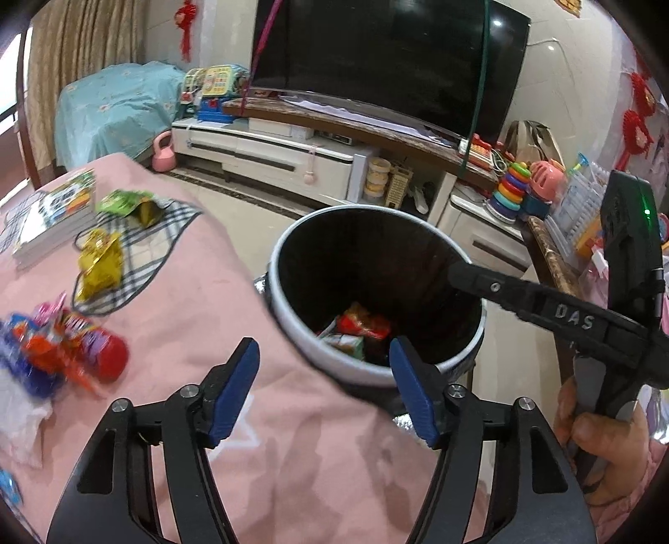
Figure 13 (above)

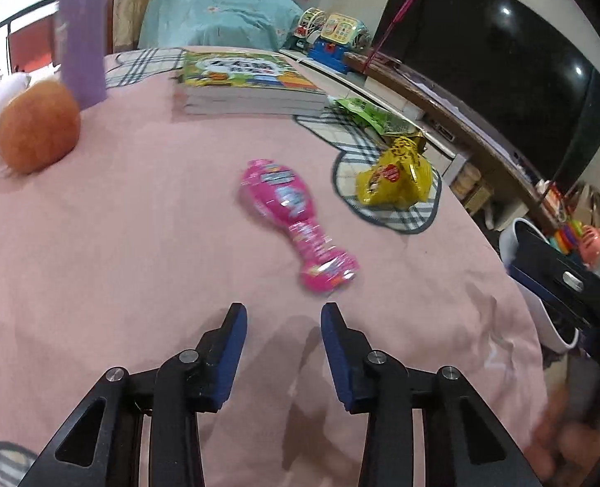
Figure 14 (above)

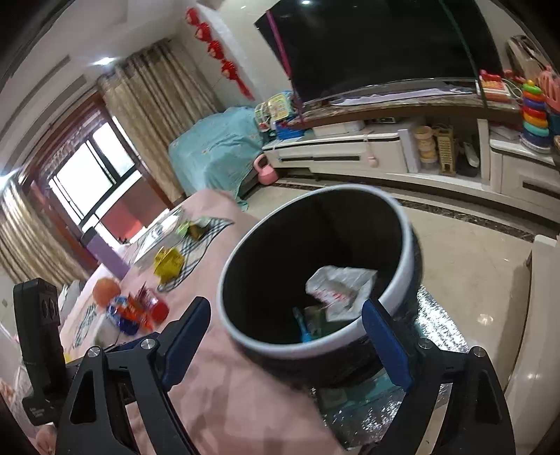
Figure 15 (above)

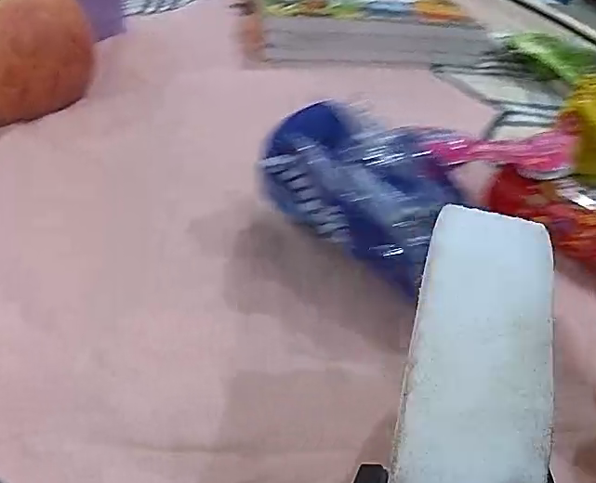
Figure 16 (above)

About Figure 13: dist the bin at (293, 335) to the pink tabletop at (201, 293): 9.1 cm
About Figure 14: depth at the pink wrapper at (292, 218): 15.4 cm
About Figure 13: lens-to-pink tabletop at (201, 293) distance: 20.4 cm
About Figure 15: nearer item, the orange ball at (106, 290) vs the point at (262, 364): the point at (262, 364)
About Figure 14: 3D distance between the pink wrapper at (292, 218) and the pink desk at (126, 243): 10.1 cm
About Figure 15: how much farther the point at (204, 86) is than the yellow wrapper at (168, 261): 171.3 cm
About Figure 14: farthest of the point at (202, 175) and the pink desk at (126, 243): the point at (202, 175)
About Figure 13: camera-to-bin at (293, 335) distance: 17.6 cm
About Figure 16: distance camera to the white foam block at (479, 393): 9.4 cm
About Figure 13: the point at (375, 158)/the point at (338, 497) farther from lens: the point at (375, 158)
